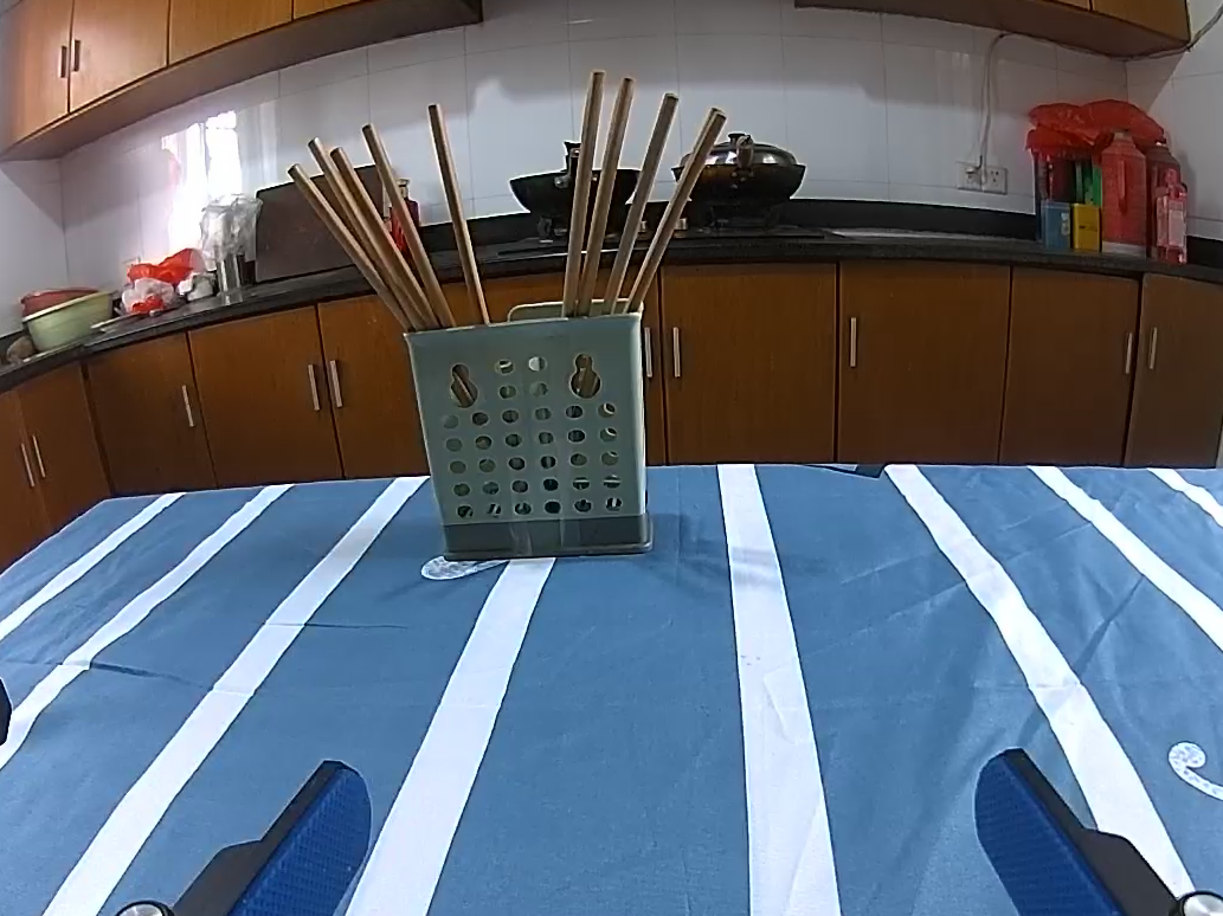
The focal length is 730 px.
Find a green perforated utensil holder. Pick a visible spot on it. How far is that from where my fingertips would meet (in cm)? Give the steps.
Where the fingertips would meet: at (682, 755), depth ≈ 12.9 cm
Green perforated utensil holder: at (528, 406), depth ≈ 39.6 cm
Ahead = object depth − fingertip depth = 39.6 − 12.9 = 26.7 cm
Right of the fingertips ≈ -8.3 cm
Down from the fingertips ≈ -11.8 cm
Total distance = √(ahead² + right² + down²) = √(26.7² + (-8.3)² + (-11.8)²) = 30.3 cm
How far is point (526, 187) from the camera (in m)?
1.526
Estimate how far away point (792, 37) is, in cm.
166.2
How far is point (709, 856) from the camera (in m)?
0.229
